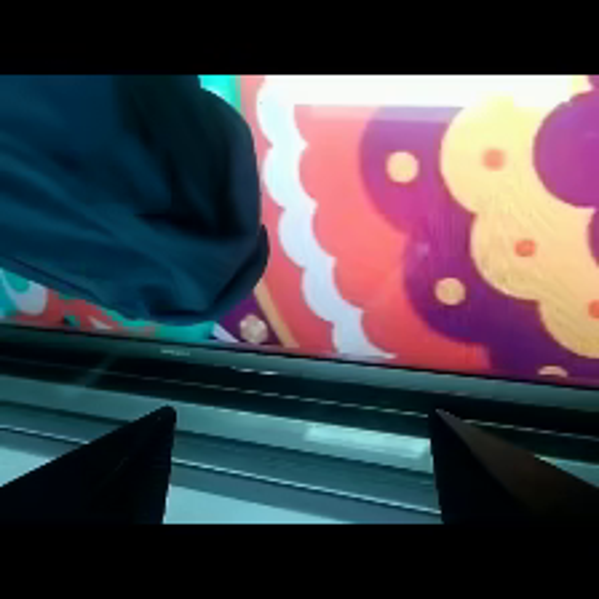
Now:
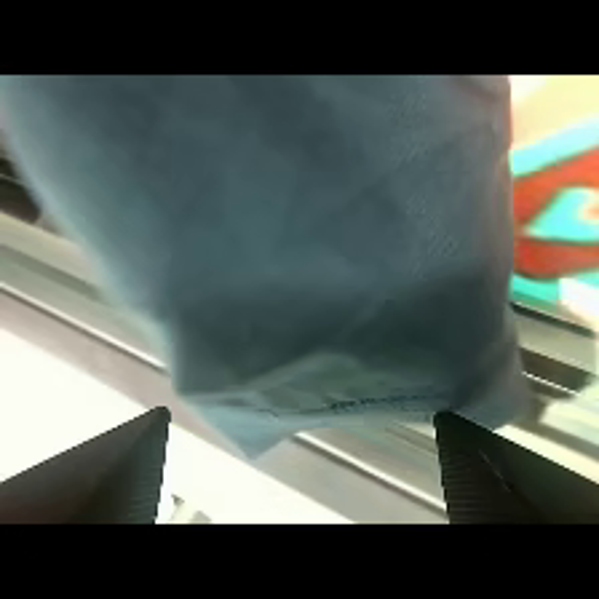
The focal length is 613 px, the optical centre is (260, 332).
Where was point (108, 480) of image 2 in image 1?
on the gripper
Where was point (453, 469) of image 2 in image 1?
on the gripper
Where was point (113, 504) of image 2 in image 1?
on the gripper
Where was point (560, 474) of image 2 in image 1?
on the gripper
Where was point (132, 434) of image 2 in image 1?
on the gripper
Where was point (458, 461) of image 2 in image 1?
on the gripper
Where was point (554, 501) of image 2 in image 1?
on the gripper
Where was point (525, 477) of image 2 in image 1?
on the gripper
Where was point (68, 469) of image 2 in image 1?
on the gripper
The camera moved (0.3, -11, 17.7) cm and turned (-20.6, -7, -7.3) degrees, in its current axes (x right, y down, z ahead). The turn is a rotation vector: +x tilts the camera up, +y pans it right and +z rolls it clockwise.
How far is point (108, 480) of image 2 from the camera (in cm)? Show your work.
In image 1: it moves with the camera, so can't triangulate
Depth ≈ 12.9 cm
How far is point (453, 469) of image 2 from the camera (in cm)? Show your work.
In image 1: it moves with the camera, so can't triangulate
Depth ≈ 15.8 cm
